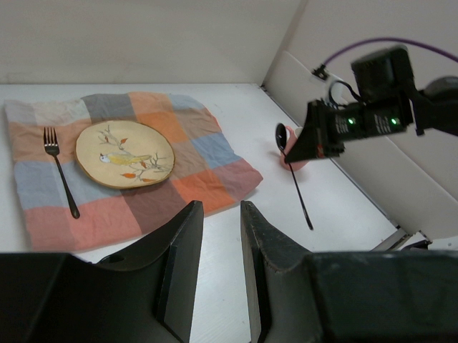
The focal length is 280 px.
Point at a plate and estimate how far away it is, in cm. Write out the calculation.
Position in the image: (123, 153)
Edge pixels: (76, 154), (173, 154)
Size in the image = 173 − 76 = 97 px
True size ≈ 19.2 cm
Distance from the camera = focal length × true size ÷ size in the image = 280 × 19.2 ÷ 97 = 55.4 cm
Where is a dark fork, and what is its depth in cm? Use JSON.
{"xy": [50, 138], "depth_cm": 53.7}
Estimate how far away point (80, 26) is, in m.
0.610
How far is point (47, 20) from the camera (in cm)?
56.9
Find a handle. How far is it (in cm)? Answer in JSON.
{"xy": [74, 209], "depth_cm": 46.7}
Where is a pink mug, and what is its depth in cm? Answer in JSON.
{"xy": [291, 131], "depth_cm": 72.0}
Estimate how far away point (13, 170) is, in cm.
46.4
